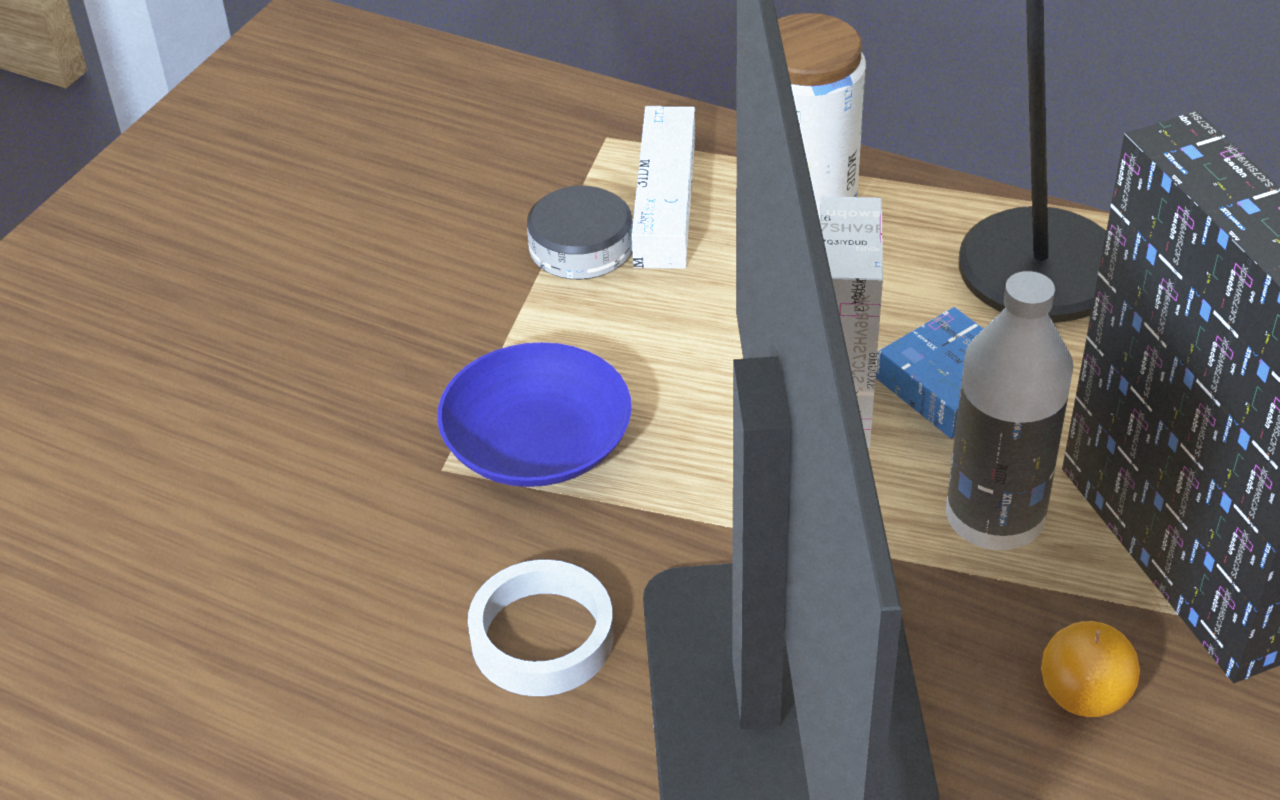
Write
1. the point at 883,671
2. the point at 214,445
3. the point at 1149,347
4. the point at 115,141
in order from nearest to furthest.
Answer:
the point at 883,671 → the point at 1149,347 → the point at 214,445 → the point at 115,141

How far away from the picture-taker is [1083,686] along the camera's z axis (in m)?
1.148

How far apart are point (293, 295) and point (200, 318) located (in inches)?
2.96

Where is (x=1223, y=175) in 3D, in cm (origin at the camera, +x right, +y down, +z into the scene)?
(34.1, -13.1, 108.9)

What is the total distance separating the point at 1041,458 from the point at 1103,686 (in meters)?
0.159

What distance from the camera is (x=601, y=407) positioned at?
1.375m

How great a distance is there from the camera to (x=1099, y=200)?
265.4 cm

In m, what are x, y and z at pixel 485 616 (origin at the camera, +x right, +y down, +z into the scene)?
(-0.103, 0.144, 1.237)

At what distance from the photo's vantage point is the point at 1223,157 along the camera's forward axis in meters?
1.101

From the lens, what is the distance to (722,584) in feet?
4.121

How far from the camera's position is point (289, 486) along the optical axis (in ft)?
4.419

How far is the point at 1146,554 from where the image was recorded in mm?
1252

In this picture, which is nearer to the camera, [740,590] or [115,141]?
[740,590]

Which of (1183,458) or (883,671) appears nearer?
(883,671)

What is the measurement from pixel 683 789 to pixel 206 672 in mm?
330

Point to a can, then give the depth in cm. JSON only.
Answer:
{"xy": [580, 232], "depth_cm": 148.3}

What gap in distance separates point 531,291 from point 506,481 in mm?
235

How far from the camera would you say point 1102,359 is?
1.229 metres
